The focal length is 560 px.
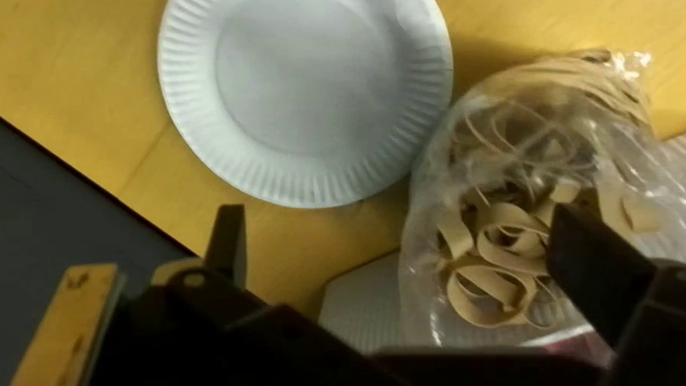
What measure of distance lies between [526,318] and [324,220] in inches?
8.77

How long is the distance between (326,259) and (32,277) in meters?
0.263

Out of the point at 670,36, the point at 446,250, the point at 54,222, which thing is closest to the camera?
the point at 446,250

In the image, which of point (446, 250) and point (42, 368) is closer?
point (42, 368)

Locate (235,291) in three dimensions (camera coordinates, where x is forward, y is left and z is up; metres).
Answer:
(0.110, 0.021, -0.019)

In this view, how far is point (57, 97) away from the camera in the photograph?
477 mm

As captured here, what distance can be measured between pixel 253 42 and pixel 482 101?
0.631ft

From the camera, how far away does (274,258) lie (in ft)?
1.759

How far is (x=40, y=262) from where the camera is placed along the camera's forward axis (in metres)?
0.491

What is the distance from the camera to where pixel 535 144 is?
291mm

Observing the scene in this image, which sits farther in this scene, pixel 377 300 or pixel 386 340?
pixel 377 300

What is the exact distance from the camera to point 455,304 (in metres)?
0.318

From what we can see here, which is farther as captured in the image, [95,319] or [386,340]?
[386,340]

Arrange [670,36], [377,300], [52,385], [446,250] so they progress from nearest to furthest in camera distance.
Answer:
1. [52,385]
2. [446,250]
3. [670,36]
4. [377,300]

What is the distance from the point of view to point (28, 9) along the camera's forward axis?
43.8cm

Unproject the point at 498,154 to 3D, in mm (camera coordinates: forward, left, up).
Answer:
(296, -80, 20)

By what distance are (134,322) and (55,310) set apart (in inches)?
0.59

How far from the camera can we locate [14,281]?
47.0 cm

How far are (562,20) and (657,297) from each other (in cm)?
32.6

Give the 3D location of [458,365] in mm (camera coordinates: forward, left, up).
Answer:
(96, -19, -28)

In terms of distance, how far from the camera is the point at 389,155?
17.86 inches

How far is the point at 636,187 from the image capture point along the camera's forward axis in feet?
0.915
